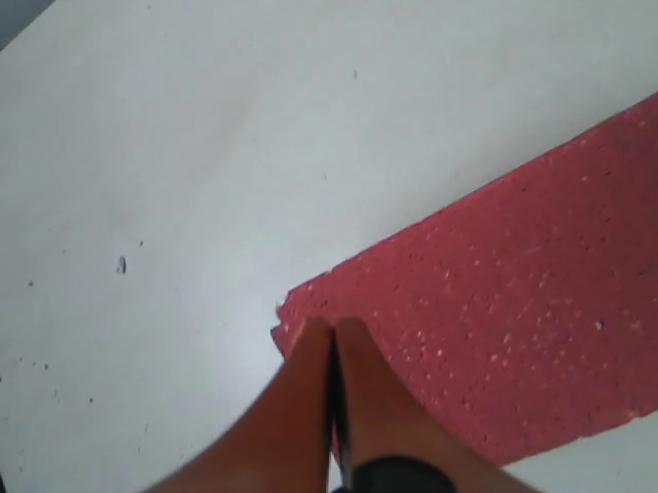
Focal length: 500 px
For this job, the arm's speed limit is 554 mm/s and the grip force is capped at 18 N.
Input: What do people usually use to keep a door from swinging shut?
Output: A doorstop
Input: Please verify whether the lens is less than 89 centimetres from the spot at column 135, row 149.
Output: Yes.
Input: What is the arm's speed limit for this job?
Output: The arm's speed limit is 554 mm/s.
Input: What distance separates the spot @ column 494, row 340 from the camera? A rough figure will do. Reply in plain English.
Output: 23 centimetres, roughly.
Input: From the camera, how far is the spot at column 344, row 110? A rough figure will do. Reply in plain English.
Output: Looks like 38 centimetres.
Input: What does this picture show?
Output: It shows a close view of a flat red piece on a pale, speckled-looking surface, with a gripper's blurry fingers at the bottom.
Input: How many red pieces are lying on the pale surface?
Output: There is one red piece on the surface.
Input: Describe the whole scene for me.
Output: A flat red piece with straight edges lies at an angle on a pale surface, running out of view on the right. Dark specks are scattered across the view. Blurry orange-brown gripper fingers with a dark part between them reach in from the bottom.
